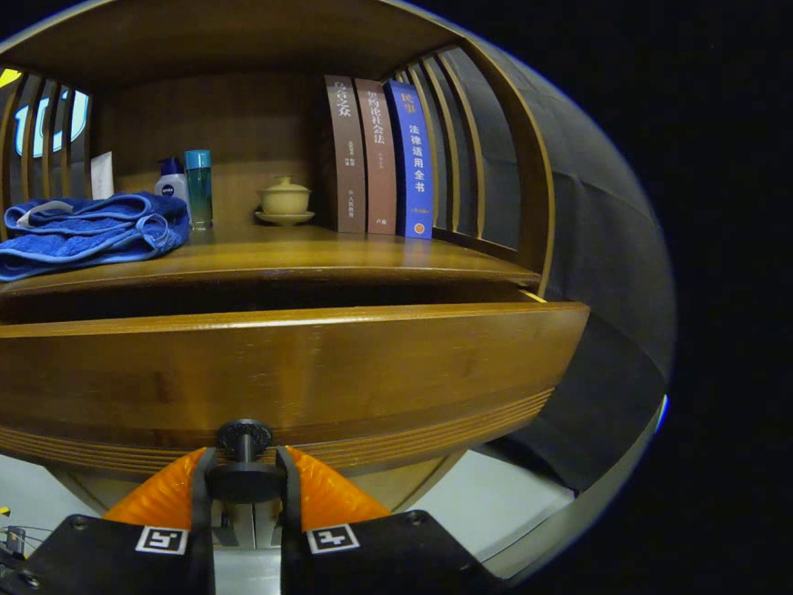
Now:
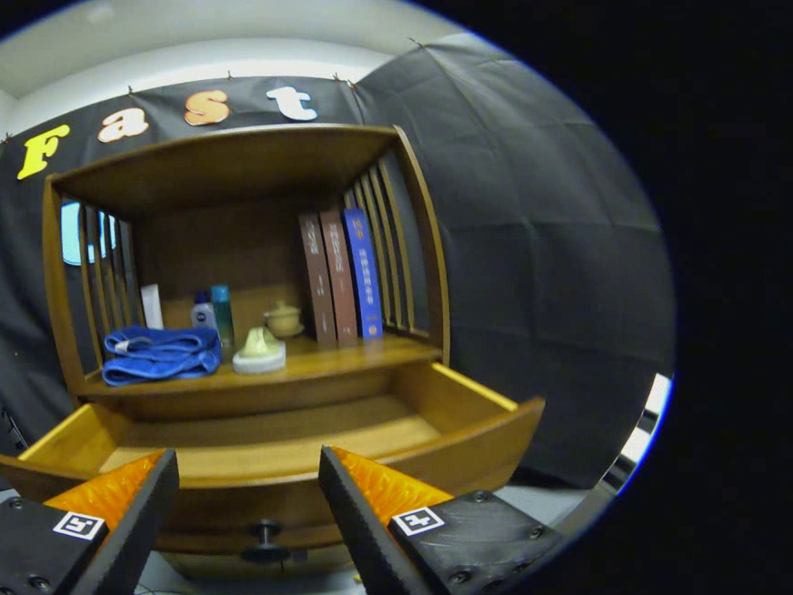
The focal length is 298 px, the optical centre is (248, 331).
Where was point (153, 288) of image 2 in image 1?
[105, 158]
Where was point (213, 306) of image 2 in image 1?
[186, 176]
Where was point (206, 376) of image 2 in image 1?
[150, 259]
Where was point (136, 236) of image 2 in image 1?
[96, 110]
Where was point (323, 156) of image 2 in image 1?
[368, 21]
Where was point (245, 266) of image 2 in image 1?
[239, 136]
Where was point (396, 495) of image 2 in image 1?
on the gripper
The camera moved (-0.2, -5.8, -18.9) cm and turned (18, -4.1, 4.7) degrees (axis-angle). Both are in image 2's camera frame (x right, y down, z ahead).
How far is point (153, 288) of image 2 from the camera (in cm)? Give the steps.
Match in image 1: (105, 158)
Lens distortion: too large to triangulate
Depth ≈ 63.1 cm
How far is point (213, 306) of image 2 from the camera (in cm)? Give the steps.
Match in image 1: (186, 176)
Lens distortion: too large to triangulate
Depth ≈ 64.4 cm
